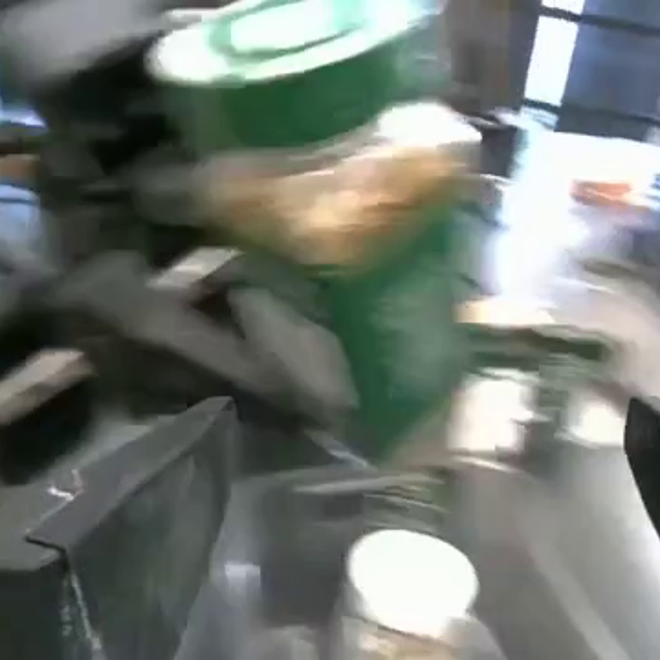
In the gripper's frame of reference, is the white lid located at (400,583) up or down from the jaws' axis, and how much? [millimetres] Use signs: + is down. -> +143
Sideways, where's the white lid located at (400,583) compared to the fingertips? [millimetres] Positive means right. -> -7
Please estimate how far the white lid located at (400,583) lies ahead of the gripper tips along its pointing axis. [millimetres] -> 111
